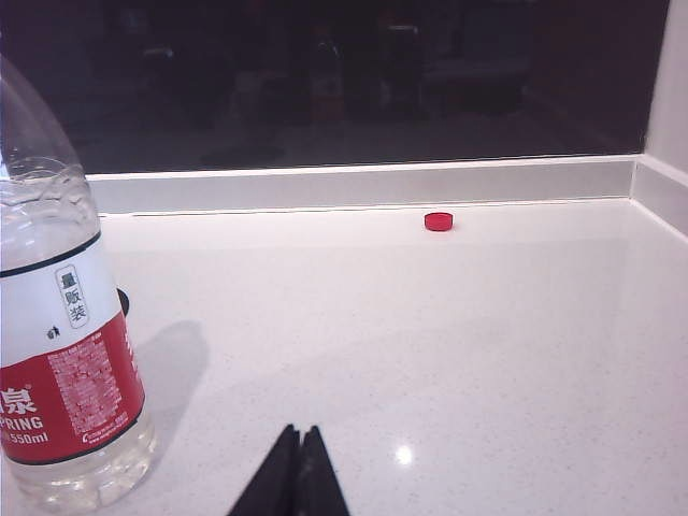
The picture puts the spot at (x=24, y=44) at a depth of sixty-one centimetres.
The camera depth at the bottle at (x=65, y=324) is twenty centimetres.
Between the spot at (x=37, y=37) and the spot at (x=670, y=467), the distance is seventy-six centimetres.
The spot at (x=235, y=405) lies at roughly thirty centimetres from the camera.
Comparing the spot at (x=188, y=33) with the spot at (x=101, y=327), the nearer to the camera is the spot at (x=101, y=327).
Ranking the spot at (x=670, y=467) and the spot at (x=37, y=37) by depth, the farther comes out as the spot at (x=37, y=37).
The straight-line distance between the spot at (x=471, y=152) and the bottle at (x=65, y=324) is fifty-five centimetres.
